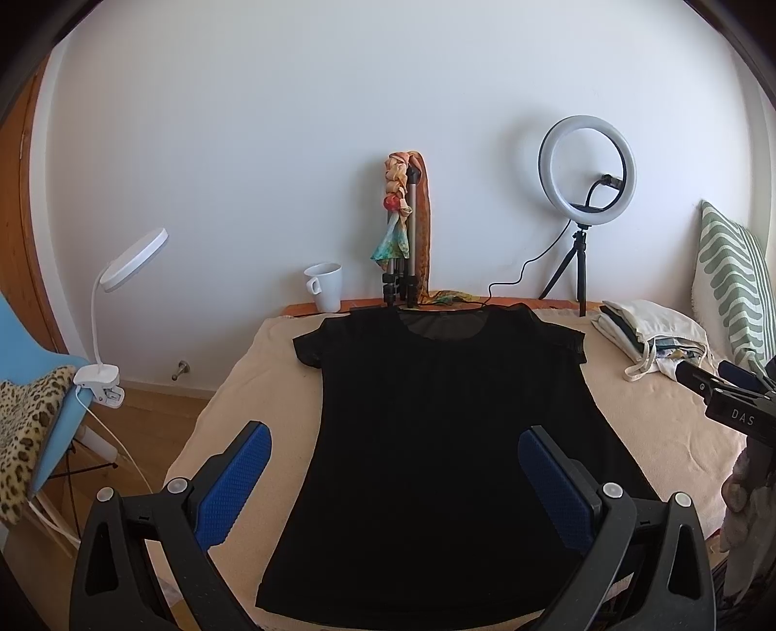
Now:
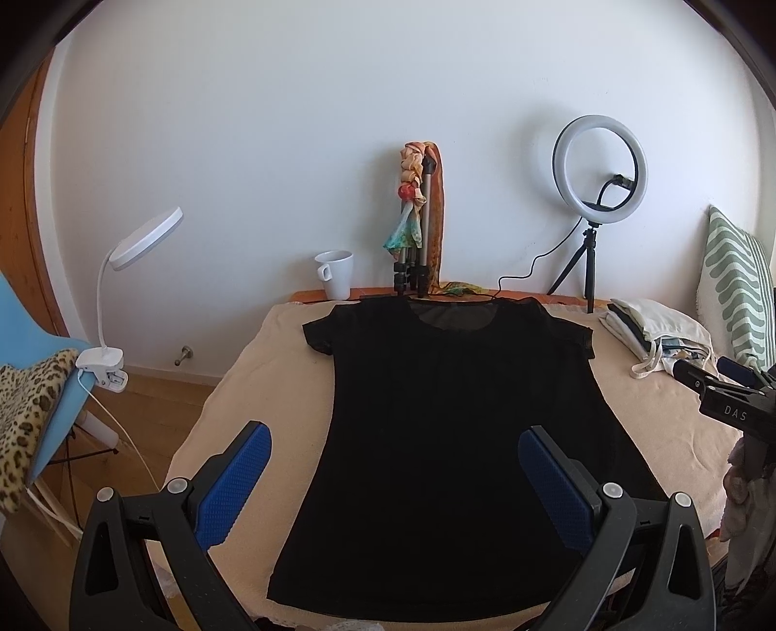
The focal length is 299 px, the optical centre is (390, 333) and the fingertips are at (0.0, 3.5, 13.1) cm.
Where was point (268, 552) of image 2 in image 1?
[259, 559]
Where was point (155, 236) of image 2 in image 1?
[144, 257]
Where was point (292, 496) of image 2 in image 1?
[282, 505]
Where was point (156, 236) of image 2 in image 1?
[144, 257]
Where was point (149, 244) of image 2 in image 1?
[137, 265]
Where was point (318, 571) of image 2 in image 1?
[306, 578]
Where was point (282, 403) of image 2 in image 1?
[273, 413]
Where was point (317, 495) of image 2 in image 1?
[307, 504]
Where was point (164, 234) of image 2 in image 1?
[152, 255]
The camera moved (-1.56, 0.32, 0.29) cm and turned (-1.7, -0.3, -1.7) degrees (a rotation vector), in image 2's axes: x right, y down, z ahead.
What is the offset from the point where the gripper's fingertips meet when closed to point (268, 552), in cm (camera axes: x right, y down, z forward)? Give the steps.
Match in image 1: (259, 559)
Lens distortion: too large to triangulate
Estimated depth ≈ 19.1 cm
Right of the camera ≈ -10.6 cm
Down from the camera ≈ 18.9 cm
Offset = (right, down, depth) - fingertips = (-10.6, 18.9, 19.1) - (0.0, 3.5, 13.1) = (-10.6, 15.4, 6.0) cm
Between the fingers? no
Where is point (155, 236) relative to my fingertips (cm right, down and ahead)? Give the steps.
Match in image 1: (144, 257)
Lens distortion: too large to triangulate
Estimated depth ≈ 19.3 cm
Right of the camera ≈ -20.8 cm
Down from the camera ≈ -8.6 cm
Offset = (right, down, depth) - fingertips = (-20.8, -8.6, 19.3) - (0.0, 3.5, 13.1) = (-20.8, -12.1, 6.2) cm
Between the fingers? no
